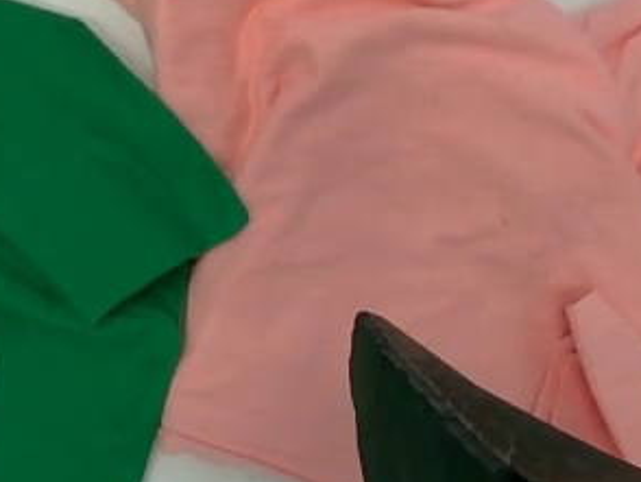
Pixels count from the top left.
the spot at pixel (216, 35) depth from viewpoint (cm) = 33.3
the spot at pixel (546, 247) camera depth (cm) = 38.2
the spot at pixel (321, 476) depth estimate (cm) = 34.3
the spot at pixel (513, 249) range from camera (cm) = 38.1
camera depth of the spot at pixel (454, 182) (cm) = 36.9
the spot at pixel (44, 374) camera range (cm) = 31.0
